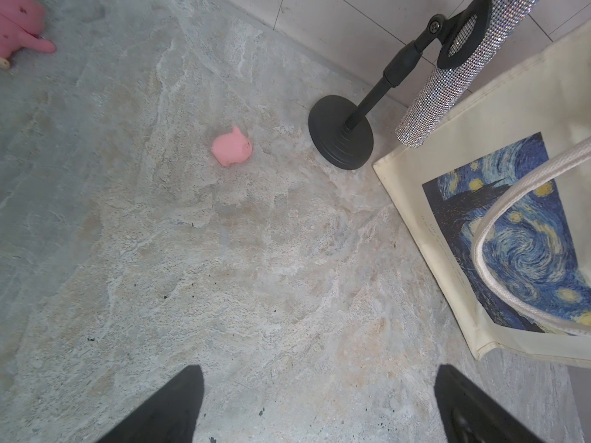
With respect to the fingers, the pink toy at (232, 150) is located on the left.
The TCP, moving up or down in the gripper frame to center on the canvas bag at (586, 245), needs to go 2.1 centimetres down.
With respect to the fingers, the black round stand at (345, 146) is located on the right.
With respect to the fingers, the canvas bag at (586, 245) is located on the right.
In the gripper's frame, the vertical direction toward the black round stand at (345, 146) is up.
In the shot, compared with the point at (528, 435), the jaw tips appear higher.
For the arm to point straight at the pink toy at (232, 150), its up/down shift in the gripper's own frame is 4.1 centimetres up.
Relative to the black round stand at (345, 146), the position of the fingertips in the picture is lower.
